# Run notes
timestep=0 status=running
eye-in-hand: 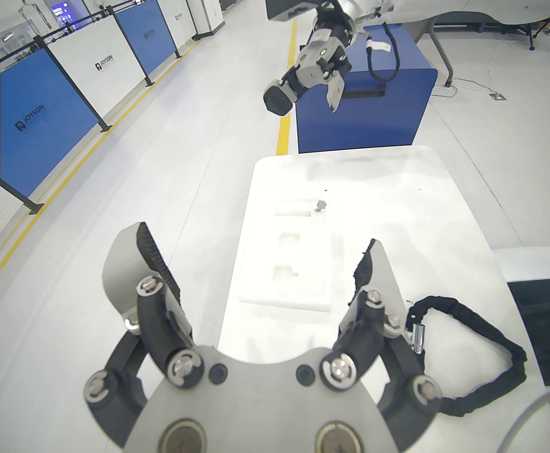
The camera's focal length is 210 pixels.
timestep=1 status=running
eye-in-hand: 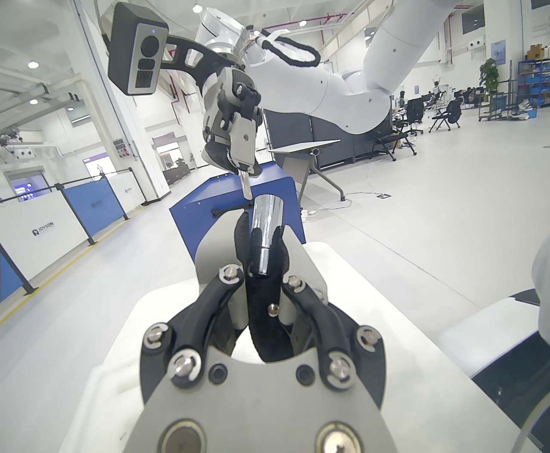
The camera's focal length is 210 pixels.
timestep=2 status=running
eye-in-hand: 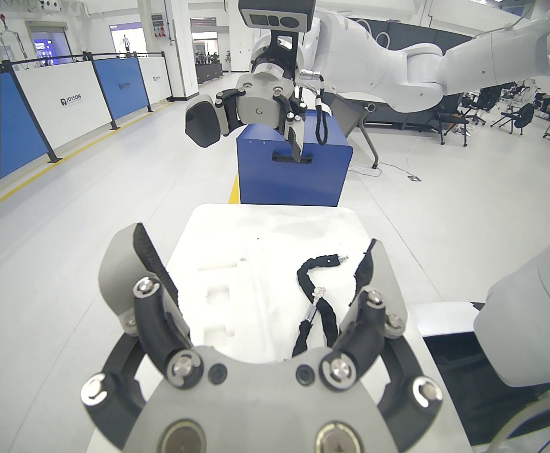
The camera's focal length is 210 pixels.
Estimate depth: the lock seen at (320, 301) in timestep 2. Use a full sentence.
The z-distance from the camera to the lock seen at (320, 301) in timestep 2 is 45.9 cm.
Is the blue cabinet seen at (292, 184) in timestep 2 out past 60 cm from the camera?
yes
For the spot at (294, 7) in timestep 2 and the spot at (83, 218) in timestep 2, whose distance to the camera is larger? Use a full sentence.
Of the spot at (294, 7) in timestep 2 and the spot at (83, 218) in timestep 2, the one sitting further away is the spot at (83, 218) in timestep 2.
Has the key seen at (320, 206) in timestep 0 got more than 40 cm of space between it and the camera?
yes
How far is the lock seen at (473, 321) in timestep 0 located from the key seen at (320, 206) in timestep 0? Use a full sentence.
The direct distance between the lock seen at (473, 321) in timestep 0 and the key seen at (320, 206) in timestep 0 works out to 37.8 cm.
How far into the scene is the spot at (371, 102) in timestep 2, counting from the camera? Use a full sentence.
The z-distance from the camera to the spot at (371, 102) in timestep 2 is 203.3 cm.
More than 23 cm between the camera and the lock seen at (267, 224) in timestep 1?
no
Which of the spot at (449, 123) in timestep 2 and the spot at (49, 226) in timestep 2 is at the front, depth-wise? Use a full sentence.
Comparing the spot at (449, 123) in timestep 2 with the spot at (49, 226) in timestep 2, the nearer to the camera is the spot at (49, 226) in timestep 2.
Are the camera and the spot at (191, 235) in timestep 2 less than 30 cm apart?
no
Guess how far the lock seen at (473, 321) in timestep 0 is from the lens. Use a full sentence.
By my estimate, the lock seen at (473, 321) in timestep 0 is 34.5 cm from the camera.
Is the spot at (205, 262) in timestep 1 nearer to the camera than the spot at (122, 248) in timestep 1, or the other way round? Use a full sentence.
When the spot at (122, 248) in timestep 1 and the spot at (205, 262) in timestep 1 are compared by distance to the camera, the closer is the spot at (205, 262) in timestep 1.
